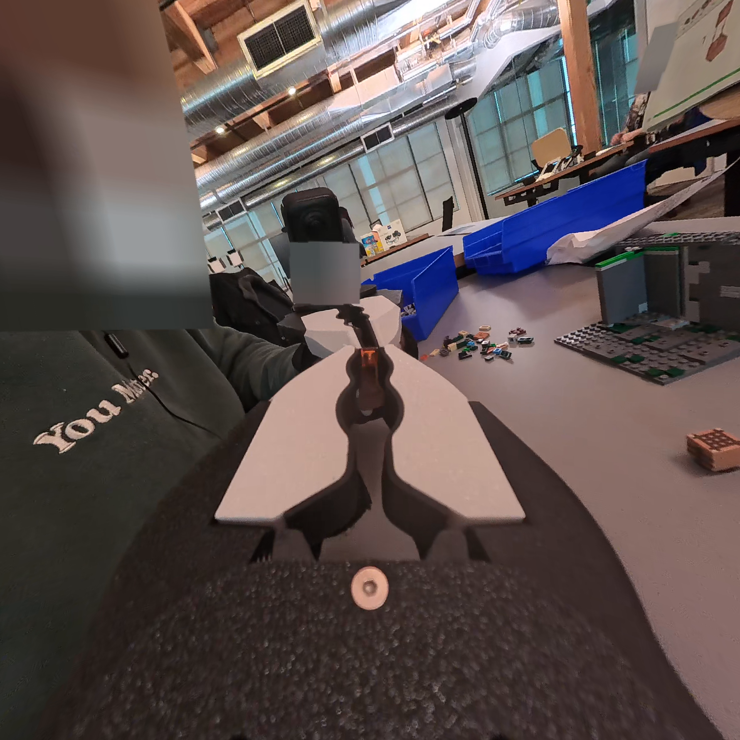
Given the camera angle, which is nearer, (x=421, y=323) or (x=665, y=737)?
(x=665, y=737)

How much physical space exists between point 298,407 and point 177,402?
0.227 metres

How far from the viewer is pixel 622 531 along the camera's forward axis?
159 millimetres

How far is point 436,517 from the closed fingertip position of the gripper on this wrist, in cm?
8.9

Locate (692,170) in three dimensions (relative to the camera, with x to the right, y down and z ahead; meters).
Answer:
(3.935, -2.442, 3.794)

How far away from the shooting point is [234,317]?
4.341ft

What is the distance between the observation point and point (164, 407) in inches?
9.82

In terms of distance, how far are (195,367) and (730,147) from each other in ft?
7.844

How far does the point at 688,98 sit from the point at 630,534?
380mm

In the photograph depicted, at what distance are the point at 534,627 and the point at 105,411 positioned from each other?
0.851 ft

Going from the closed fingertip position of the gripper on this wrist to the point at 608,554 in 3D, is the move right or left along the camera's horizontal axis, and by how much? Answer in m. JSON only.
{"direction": "right", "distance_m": 0.044}

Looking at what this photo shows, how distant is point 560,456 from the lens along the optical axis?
21.4 cm

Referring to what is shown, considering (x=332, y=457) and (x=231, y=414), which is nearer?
(x=332, y=457)

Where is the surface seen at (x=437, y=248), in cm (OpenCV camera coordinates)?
(27.7, -50.3, 128.1)

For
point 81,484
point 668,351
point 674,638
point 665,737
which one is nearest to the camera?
point 665,737

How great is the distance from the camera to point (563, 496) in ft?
0.222

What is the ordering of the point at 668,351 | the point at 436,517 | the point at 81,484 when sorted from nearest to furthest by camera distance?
1. the point at 436,517
2. the point at 81,484
3. the point at 668,351

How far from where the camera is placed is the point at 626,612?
50 millimetres

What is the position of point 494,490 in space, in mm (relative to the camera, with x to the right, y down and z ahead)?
(28, 27, 69)

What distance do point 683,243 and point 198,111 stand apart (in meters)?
4.243

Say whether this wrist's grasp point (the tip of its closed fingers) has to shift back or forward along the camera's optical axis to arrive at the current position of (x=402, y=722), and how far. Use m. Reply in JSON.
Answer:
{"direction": "back", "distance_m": 0.107}

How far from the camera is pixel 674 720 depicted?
0.040m

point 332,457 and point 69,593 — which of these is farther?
point 69,593

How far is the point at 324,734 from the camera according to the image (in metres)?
0.037

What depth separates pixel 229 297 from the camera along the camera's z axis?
1.334 metres

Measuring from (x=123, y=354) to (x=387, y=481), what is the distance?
0.899 ft

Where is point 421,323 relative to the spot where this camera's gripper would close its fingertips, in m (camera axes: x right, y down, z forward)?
(0.082, -0.067, 0.357)
